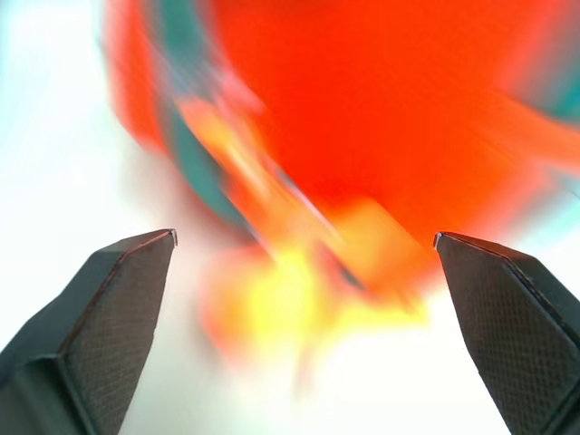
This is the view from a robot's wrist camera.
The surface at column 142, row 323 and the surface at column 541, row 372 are 7.8cm apart.
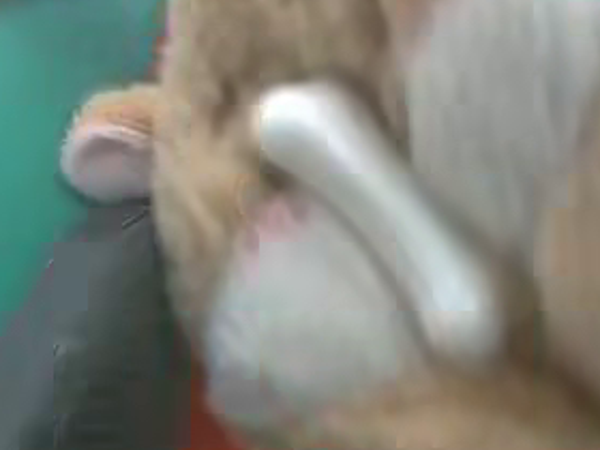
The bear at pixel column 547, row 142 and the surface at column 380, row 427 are 2.7cm apart.
